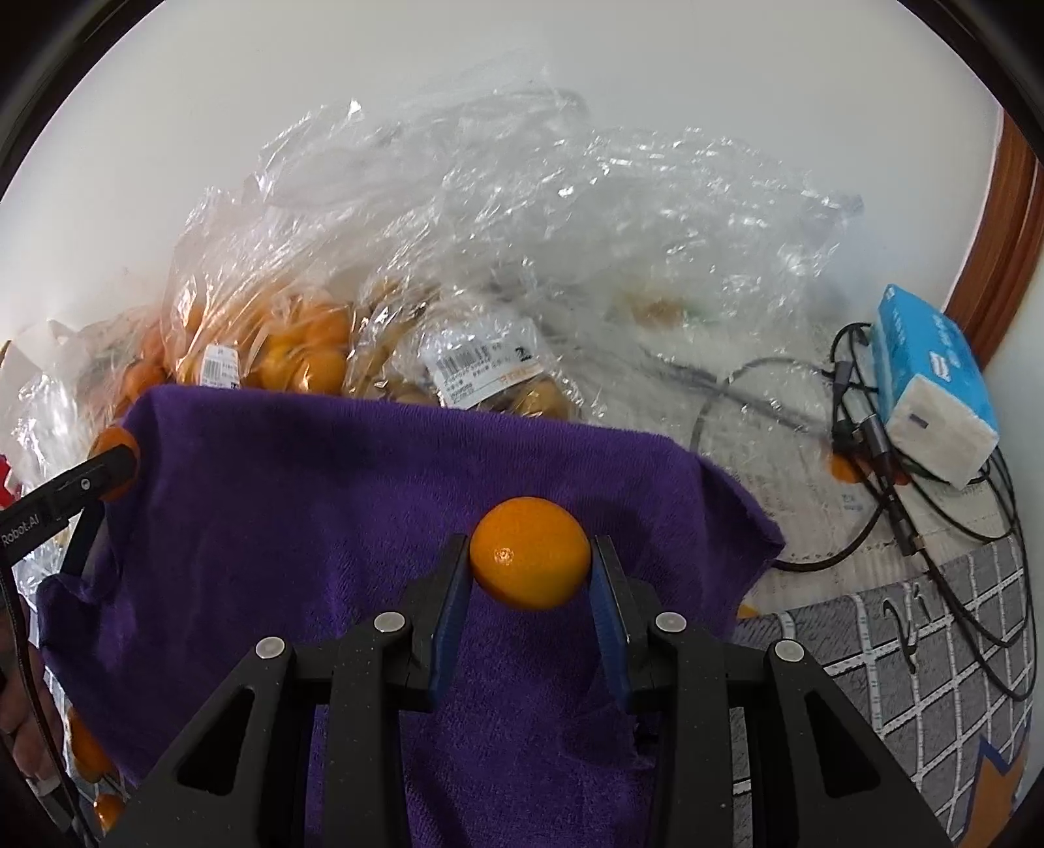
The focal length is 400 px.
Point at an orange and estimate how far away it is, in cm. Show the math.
Location: (530, 552)
Edge pixels: (476, 527), (583, 580)
Size in the image = sqrt((583 - 476)^2 + (580 - 527)^2) = 119 px
Real size ≈ 3.2 cm
Depth = focal length * real size / size in the image = 400 * 3.2 / 119 = 10.8 cm
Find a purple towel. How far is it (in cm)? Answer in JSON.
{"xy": [288, 516], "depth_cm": 16.3}
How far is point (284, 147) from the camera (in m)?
0.168
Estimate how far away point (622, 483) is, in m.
0.143
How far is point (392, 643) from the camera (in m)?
0.068
